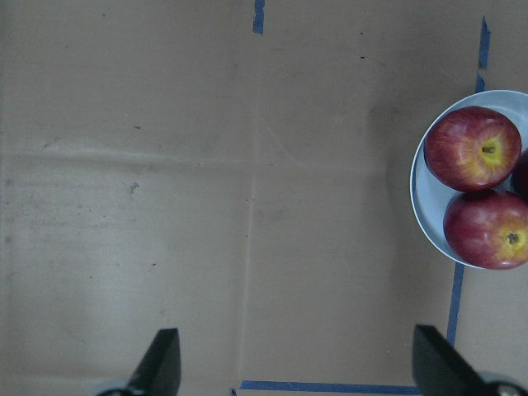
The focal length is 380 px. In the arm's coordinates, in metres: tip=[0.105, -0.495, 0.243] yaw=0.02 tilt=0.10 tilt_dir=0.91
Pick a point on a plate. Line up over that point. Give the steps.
Plate: pixel (431, 197)
Going straight down, the gripper lands at: (265, 246)
Offset right in the picture ≈ 0.176 m
Offset up in the picture ≈ 0.049 m
Picture right, in the arm's axes = (cos(yaw), sin(yaw)) = (cos(0.02), sin(0.02)) = (1.000, 0.020)
Picture up, in the arm's axes = (-sin(yaw), cos(yaw)) = (-0.020, 1.000)
Move = offset right × picture right + offset up × picture up = 0.176 × (1.000, 0.020) + 0.049 × (-0.020, 1.000) = (0.175, 0.053) m
Target = tip + move = (0.105, -0.495) + (0.175, 0.053) = (0.280, -0.442) m
Length of the move = √(0.175² + 0.053²) = 0.183 m
Already lined up (within 0.02 m)? 0.183 ≥ 0.02, so no
